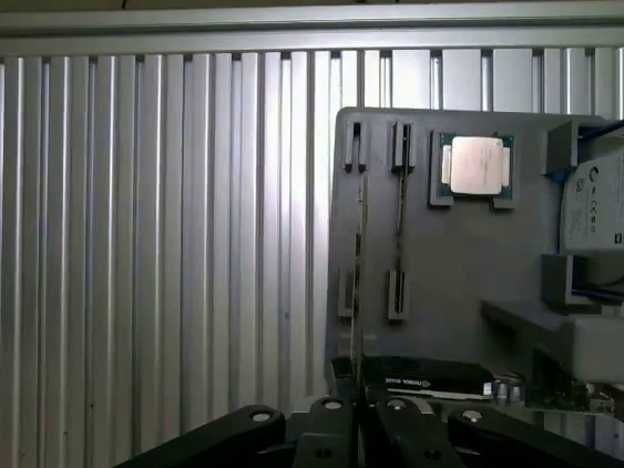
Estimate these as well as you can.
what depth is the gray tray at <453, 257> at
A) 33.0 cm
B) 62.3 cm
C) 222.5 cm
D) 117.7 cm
A
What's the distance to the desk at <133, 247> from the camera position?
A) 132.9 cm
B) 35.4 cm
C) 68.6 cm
B
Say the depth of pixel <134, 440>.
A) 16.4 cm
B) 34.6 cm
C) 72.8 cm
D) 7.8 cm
B
